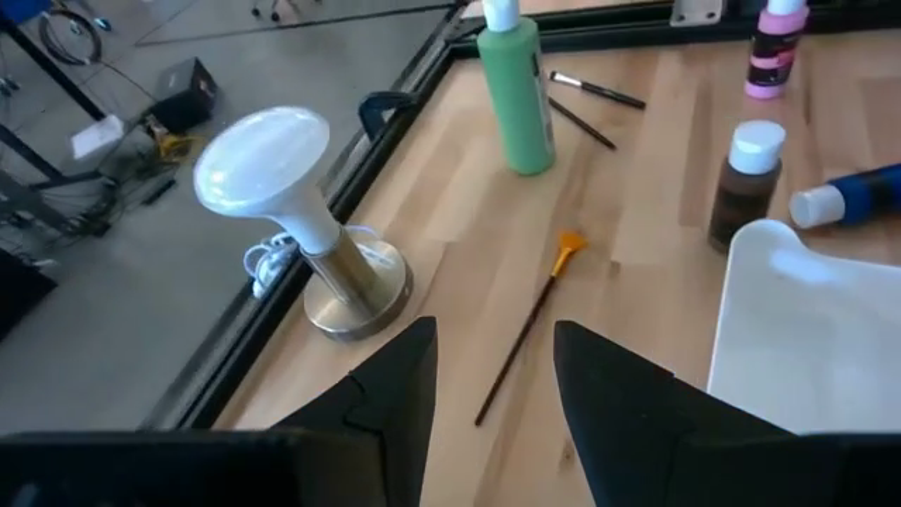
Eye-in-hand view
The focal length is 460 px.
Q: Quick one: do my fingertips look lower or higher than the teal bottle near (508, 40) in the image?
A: Lower
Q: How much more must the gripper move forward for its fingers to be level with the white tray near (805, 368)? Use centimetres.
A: Approx. 13.6cm
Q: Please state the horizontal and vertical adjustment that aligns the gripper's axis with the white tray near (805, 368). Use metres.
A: 0.200m right, then 0.100m down
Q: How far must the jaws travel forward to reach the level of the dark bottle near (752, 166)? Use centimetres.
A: Approx. 18.5cm
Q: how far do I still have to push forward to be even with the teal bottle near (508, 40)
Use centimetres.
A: Approx. 29.4cm
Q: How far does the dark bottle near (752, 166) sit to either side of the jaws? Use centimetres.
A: 17.3cm right
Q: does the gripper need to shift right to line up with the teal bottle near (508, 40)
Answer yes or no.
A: Yes
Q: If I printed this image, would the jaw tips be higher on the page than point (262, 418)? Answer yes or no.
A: Yes
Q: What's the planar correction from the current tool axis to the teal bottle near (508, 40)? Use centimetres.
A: 3.1cm right, then 9.4cm up
